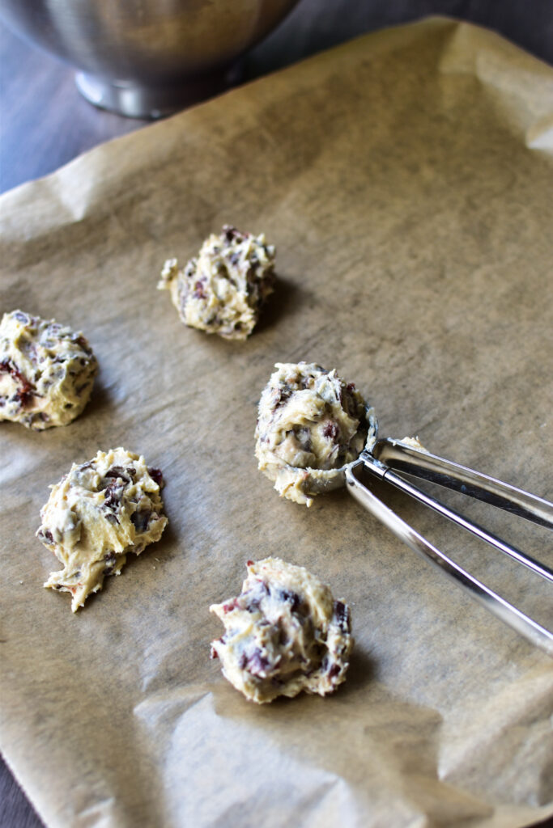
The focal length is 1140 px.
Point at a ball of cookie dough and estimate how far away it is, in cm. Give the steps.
Pixel: (101, 519)
Endpoints: (58, 589), (139, 456)
Span in pixels = √((139 - 58)² + (589 - 456)²) = 156 px
Real span ≈ 4.8 cm
Depth = focal length × real span / span in pixels = 1140 × 4.8 / 156 = 35.1 cm
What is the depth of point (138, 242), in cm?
43.5
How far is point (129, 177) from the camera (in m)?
0.442
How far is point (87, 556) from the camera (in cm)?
34.9
